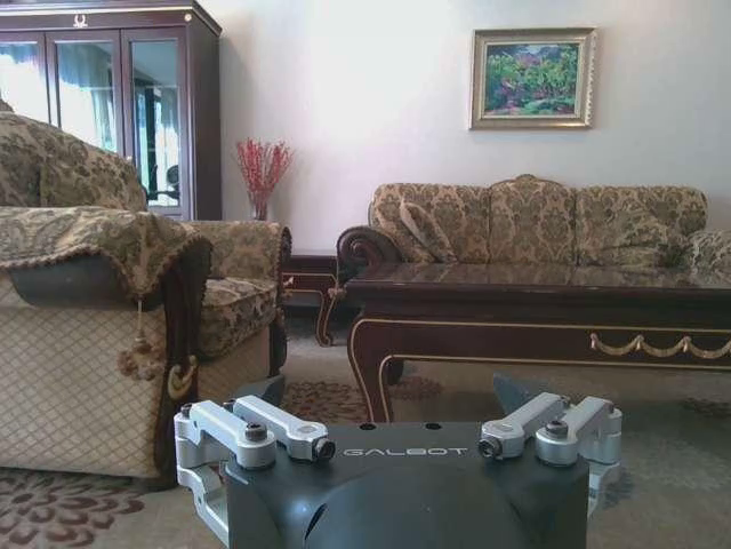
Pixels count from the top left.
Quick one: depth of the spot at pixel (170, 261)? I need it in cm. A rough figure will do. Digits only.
90
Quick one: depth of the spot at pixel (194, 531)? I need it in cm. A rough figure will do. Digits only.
91
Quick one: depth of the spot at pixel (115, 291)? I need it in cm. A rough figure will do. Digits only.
85
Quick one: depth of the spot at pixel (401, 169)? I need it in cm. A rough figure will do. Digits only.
299
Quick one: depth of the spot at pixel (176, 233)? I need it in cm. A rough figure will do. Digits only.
93
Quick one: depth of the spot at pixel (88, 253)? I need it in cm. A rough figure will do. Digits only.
80
